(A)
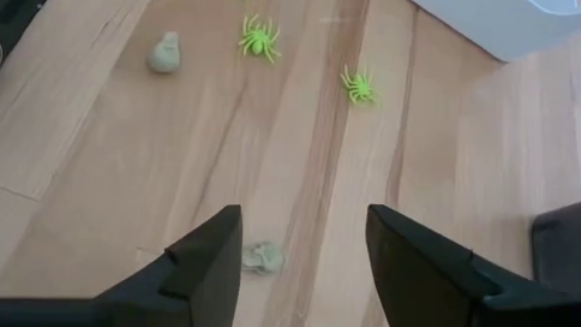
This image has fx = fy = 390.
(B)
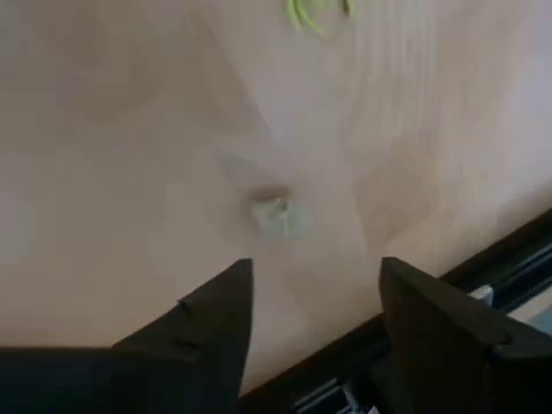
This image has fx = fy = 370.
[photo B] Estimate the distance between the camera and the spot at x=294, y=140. about 145 millimetres
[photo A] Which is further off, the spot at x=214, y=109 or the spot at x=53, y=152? the spot at x=214, y=109
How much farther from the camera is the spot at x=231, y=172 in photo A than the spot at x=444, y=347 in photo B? 140 millimetres
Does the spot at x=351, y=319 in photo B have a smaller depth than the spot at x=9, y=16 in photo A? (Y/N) N
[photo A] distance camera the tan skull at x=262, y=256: about 205 millimetres
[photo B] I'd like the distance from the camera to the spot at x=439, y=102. about 162 millimetres
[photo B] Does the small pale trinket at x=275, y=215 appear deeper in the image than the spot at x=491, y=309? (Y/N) Y
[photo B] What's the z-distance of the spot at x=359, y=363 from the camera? about 239 millimetres
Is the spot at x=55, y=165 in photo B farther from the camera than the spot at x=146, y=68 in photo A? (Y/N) N
